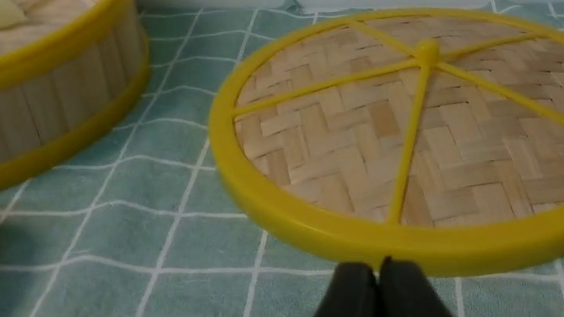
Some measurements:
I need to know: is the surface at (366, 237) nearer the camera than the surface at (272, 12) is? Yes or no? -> yes
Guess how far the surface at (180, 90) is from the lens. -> 482 mm
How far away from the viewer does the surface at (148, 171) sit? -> 414 mm
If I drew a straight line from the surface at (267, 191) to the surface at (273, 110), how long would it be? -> 69 mm
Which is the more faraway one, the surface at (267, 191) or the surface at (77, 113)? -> the surface at (77, 113)
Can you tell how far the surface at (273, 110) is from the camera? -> 414 mm
